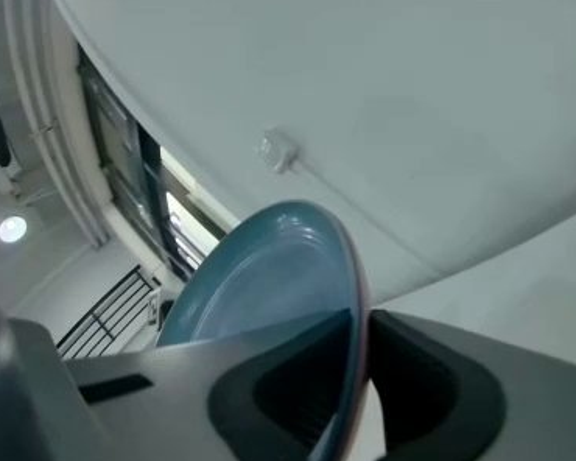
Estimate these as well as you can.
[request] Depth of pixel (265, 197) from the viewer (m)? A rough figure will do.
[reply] I'd say 0.75 m.
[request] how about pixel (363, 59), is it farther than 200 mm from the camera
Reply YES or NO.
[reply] YES
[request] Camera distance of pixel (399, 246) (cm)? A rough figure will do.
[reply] I'd say 55 cm.
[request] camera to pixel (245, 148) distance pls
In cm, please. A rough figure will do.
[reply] The camera is 67 cm from pixel (245, 148).
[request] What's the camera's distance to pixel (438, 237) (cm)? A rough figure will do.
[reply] Its depth is about 46 cm.
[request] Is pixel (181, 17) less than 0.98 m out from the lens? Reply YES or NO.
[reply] YES
